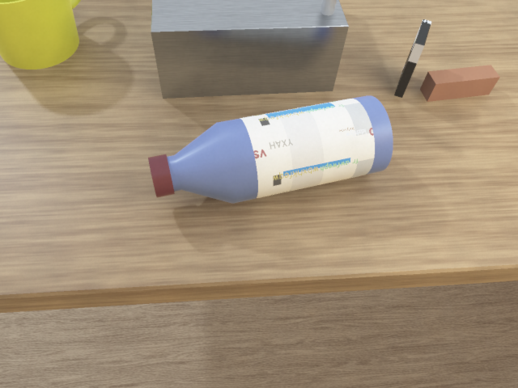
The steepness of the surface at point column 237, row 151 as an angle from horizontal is 26 deg.
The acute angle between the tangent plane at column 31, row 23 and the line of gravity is 5 deg.
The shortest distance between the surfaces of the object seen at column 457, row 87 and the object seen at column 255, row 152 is 9.1 cm.
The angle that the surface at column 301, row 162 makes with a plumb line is 33 deg.
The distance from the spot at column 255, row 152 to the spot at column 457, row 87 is 23.1 cm.
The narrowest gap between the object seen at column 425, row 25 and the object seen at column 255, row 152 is 7.0 cm.
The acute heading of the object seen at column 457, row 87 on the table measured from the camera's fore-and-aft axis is 74 deg.
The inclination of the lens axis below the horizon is 55 deg.
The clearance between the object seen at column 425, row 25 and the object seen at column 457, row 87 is 1.4 cm.
